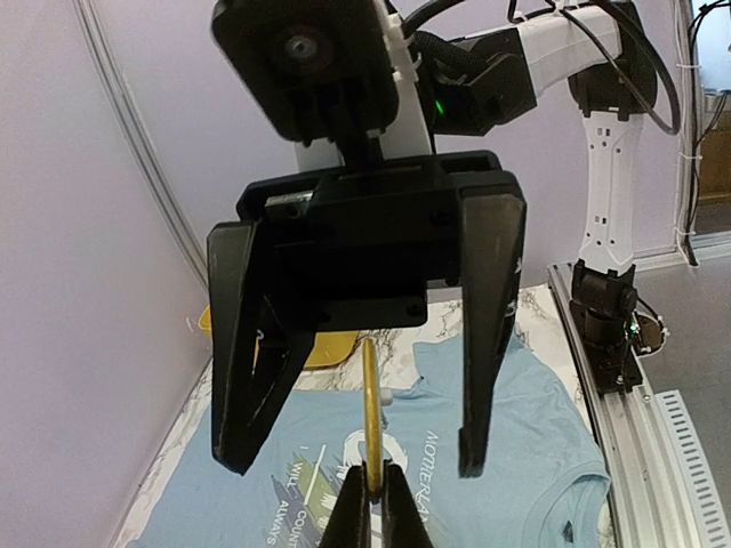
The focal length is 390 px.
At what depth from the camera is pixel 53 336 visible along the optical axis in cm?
46.0

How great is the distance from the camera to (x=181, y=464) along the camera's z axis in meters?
0.55

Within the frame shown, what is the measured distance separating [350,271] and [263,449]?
50.1 centimetres

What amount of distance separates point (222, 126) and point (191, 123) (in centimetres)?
7.3

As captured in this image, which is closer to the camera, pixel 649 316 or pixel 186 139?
pixel 649 316

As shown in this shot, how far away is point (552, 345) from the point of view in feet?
1.77

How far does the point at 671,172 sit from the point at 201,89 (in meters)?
0.87

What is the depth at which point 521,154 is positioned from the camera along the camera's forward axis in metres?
0.59

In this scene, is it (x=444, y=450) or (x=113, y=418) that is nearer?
(x=444, y=450)

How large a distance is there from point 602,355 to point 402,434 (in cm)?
30.6

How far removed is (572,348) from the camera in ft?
1.73

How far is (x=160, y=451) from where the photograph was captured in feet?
1.94

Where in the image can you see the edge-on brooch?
(371, 405)

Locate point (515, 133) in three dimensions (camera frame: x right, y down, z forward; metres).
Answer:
(0.237, -0.246, 0.575)

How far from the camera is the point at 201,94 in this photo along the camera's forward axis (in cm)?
61.5

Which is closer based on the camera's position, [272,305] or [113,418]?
[272,305]

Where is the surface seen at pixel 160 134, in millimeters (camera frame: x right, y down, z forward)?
(-437, -304, 673)

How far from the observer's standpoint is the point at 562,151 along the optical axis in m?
0.57
